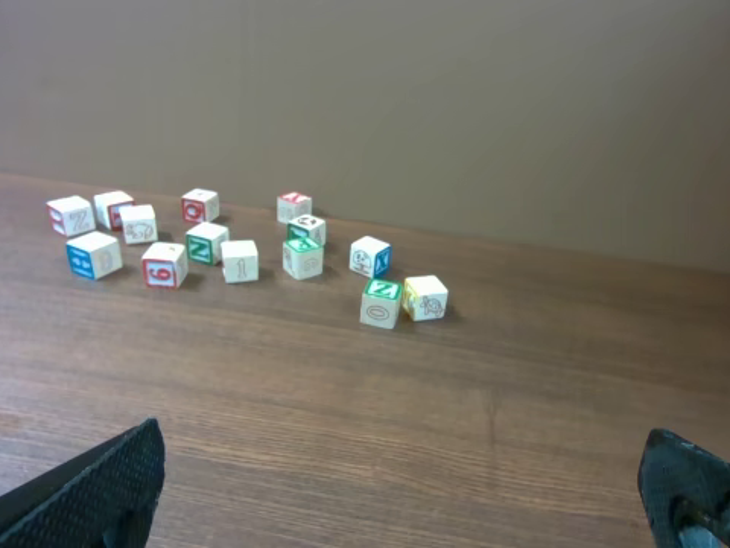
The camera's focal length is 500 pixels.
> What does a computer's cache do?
It keeps frequently used data close at hand so it can be accessed faster.
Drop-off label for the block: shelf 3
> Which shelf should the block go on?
Shelf 3
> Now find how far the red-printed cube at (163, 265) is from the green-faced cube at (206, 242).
5.3 cm
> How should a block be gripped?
Gently, by two opposite sides
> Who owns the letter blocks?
Can't tell from the photo
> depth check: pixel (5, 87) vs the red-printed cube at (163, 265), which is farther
Pixel (5, 87)
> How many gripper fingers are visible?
Two
